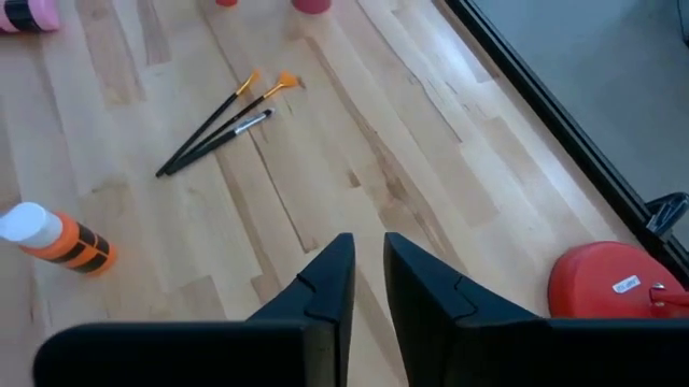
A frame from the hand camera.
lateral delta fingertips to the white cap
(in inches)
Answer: 8.5 inches to the left.
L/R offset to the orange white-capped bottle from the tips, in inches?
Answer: 8.4 inches to the left.
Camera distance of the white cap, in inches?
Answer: 9.0 inches.
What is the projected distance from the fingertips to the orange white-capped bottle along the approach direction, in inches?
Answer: 4.6 inches.
